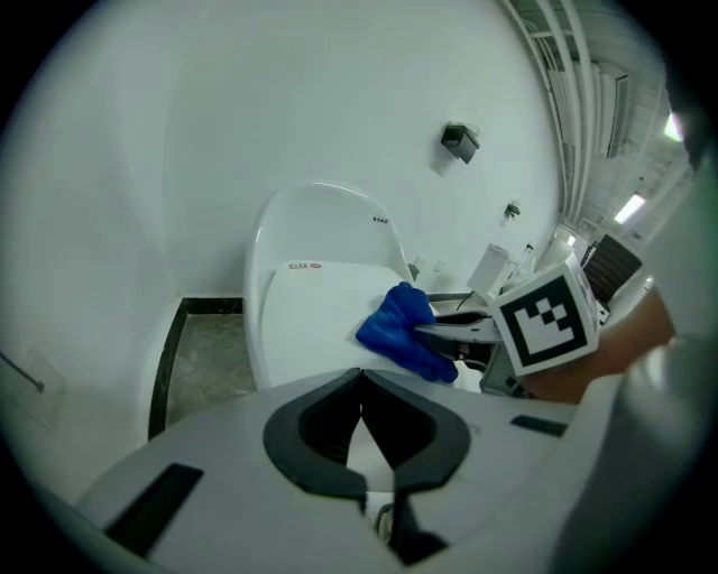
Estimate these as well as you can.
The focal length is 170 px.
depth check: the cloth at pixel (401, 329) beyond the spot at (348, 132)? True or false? false
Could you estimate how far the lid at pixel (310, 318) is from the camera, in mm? 236 mm
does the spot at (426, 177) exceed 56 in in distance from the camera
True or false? false
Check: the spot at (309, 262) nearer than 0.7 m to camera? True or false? true
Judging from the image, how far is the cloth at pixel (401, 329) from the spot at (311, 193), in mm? 319 mm
